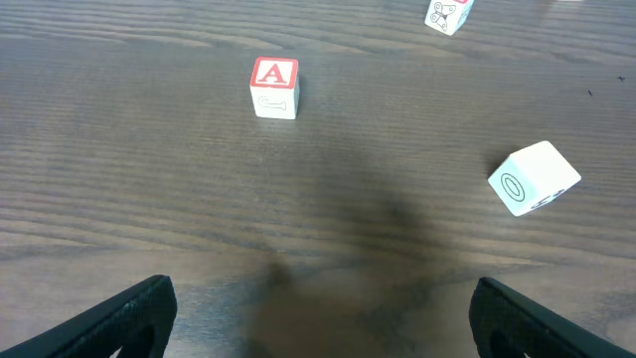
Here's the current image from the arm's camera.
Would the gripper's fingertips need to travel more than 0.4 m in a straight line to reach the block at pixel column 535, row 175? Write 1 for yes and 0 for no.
0
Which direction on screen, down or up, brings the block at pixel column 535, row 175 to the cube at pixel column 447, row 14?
up
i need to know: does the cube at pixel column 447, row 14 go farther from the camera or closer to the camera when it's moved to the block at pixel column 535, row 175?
closer
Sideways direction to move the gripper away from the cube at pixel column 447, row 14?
left
